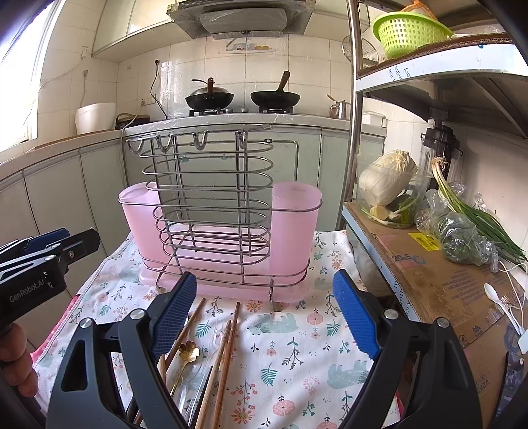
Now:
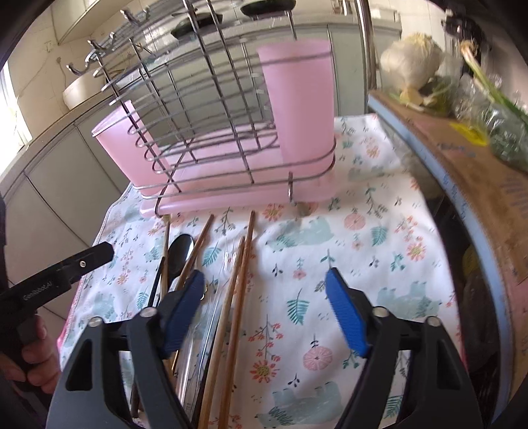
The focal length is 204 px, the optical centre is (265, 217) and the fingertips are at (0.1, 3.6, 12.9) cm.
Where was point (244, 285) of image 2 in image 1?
[230, 355]
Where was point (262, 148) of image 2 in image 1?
[255, 259]
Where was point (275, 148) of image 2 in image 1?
[264, 258]
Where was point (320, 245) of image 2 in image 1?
[288, 333]
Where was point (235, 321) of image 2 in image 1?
[222, 380]
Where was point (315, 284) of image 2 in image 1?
[282, 359]
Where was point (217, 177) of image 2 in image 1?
[214, 271]
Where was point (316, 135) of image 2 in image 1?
[296, 259]
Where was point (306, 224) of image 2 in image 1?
[278, 318]
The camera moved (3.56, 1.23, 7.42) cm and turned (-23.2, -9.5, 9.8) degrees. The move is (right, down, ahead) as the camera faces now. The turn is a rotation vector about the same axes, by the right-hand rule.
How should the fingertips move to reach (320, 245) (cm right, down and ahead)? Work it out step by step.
Match in image 1: (288, 333)
Lens distortion: too large to triangulate
Depth ≈ 19.0 cm
Right of the camera ≈ 5.4 cm
Down from the camera ≈ 2.7 cm
Offset = (right, down, depth) − fingertips = (5.4, 2.7, 19.0) − (0.1, 3.6, 12.9) = (5.3, -0.9, 6.1) cm
Between the fingers? no
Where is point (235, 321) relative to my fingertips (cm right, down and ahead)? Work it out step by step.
Match in image 1: (222, 380)
Lens distortion: too large to triangulate
Depth ≈ 15.3 cm
Right of the camera ≈ -2.5 cm
Down from the camera ≈ 8.7 cm
Offset = (right, down, depth) − fingertips = (-2.5, 8.7, 15.3) − (0.1, 3.6, 12.9) = (-2.6, 5.1, 2.4) cm
Between the fingers? no
